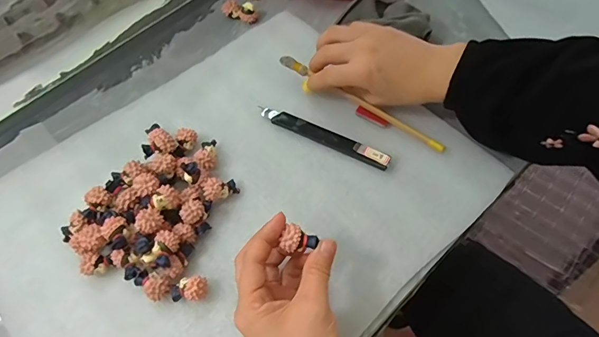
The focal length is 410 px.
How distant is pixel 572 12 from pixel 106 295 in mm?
515

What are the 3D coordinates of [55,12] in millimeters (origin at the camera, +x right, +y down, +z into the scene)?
(-285, -182, 475)

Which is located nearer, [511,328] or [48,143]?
[48,143]

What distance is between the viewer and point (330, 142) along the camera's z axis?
385 mm

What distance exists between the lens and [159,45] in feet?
1.589

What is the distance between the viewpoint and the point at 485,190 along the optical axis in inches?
14.18

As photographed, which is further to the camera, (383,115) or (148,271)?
(383,115)

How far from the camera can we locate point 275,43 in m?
0.459

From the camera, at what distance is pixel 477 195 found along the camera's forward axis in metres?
0.359

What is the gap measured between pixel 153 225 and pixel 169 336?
0.088 meters

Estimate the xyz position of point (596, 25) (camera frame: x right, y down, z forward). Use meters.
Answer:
(0.295, -0.142, 0.405)

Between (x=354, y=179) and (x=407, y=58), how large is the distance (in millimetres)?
115

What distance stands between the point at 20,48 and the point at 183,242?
0.334 m

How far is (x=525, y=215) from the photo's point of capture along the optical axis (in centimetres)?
101.2

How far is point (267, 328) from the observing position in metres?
0.267

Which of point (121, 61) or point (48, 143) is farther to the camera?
point (121, 61)

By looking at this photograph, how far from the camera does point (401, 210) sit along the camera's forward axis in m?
0.357

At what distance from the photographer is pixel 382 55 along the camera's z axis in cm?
34.9

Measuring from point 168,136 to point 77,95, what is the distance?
5.80 inches

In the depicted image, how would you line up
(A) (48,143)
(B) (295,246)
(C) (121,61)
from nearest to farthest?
(B) (295,246) → (A) (48,143) → (C) (121,61)

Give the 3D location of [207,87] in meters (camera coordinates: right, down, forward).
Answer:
(-0.099, -0.087, 0.438)

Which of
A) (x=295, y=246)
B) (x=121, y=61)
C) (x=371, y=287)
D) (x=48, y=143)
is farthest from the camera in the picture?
(x=121, y=61)

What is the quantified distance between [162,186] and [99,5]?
0.293 meters
